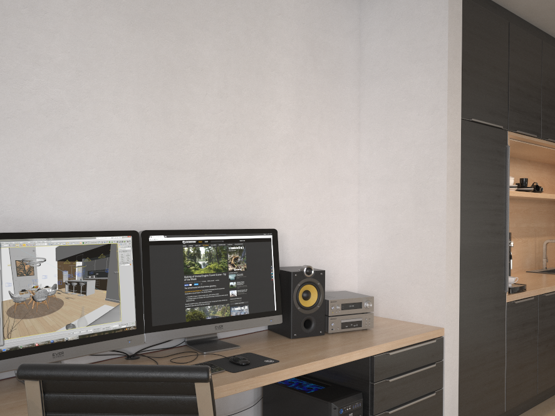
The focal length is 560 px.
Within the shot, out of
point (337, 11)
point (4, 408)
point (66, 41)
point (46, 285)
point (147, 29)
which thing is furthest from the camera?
point (337, 11)

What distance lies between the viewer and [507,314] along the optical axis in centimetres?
351

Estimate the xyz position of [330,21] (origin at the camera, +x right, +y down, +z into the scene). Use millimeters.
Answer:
(308, -1086, 3241)

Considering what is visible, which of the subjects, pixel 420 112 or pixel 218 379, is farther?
pixel 420 112

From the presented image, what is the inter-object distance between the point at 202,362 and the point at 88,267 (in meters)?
0.59

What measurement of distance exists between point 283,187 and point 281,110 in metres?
0.41

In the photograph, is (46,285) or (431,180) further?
(431,180)

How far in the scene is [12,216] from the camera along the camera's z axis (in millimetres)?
2038

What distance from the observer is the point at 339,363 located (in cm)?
238

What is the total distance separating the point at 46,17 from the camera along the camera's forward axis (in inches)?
83.7

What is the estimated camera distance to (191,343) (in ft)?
8.31

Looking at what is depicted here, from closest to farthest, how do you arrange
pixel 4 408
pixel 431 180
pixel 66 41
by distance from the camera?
pixel 4 408 < pixel 66 41 < pixel 431 180

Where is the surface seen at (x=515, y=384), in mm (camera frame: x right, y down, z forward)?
(1554, 1152, 3590)

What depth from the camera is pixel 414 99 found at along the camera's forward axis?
3.14m

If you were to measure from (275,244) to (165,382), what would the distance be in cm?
141

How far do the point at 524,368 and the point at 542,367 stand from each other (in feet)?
1.03

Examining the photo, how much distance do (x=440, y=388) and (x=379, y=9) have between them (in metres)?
2.21

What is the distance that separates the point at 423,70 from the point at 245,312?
167cm

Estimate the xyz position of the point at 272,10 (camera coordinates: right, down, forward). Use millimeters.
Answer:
(-28, -1034, 2925)

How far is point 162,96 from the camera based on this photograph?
2.47 m

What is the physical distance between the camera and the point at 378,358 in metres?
2.57

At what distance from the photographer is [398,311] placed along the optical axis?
3.19 meters

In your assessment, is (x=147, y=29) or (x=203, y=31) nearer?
(x=147, y=29)
